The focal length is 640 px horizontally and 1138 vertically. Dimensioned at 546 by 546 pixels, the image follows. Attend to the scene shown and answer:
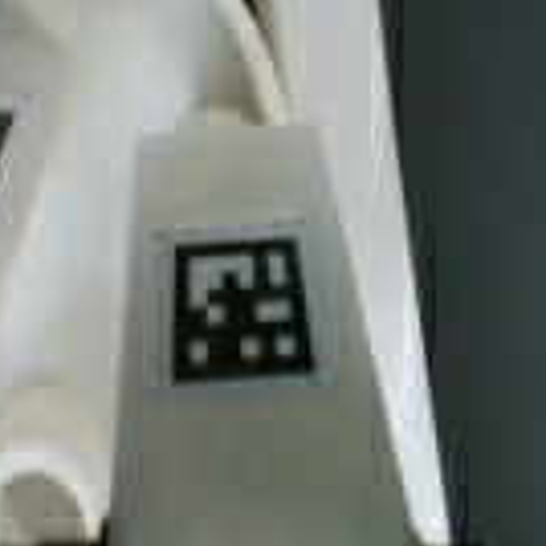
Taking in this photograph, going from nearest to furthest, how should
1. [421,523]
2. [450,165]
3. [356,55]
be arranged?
[356,55] < [421,523] < [450,165]

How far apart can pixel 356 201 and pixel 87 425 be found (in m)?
0.072

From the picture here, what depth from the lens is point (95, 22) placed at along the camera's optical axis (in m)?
0.145

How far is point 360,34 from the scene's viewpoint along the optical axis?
13.4cm

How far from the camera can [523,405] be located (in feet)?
0.632

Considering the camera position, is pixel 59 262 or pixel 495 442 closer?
pixel 59 262

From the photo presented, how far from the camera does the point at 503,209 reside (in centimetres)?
18.2

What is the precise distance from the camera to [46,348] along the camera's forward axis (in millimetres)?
155

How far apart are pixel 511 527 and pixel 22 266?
0.475 ft

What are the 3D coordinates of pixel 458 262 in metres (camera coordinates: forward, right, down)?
(0.182, 0.050, -0.002)

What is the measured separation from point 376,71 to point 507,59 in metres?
0.056

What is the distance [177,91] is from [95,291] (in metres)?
0.035

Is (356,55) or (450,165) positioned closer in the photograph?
(356,55)

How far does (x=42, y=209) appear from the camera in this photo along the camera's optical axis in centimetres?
15.0

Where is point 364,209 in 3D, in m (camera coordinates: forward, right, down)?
(0.140, 0.020, -0.008)

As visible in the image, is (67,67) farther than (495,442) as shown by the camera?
No

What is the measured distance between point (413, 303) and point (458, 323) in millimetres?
43

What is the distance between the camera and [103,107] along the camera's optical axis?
0.149 meters

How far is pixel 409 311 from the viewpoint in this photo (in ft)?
0.480

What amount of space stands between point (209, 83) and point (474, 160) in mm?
75

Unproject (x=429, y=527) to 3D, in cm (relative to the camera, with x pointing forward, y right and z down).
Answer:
(15.6, 3.7, 3.4)

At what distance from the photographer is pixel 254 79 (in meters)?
0.134

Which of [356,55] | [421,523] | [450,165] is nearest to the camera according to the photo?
[356,55]
